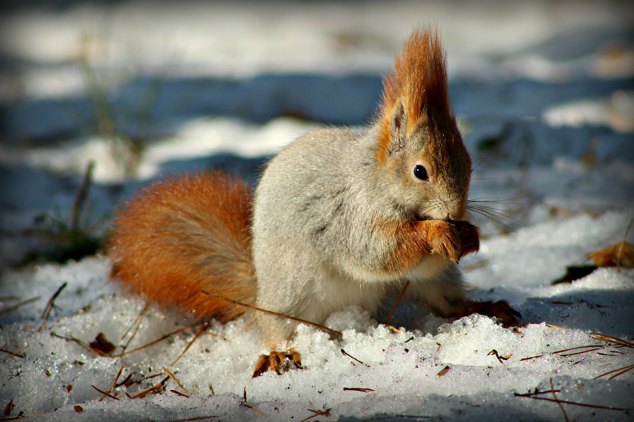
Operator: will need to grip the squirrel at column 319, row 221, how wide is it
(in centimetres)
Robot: That'd be about 8.4 centimetres.
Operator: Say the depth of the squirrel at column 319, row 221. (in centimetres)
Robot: It's about 27.3 centimetres away.
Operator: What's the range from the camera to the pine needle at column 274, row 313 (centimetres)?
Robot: I'd say 28.2 centimetres.
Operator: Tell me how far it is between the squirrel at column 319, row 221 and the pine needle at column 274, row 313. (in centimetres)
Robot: Around 5.2 centimetres, point to point.
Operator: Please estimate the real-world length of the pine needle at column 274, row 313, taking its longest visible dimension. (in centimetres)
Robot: 7.3 centimetres, roughly.
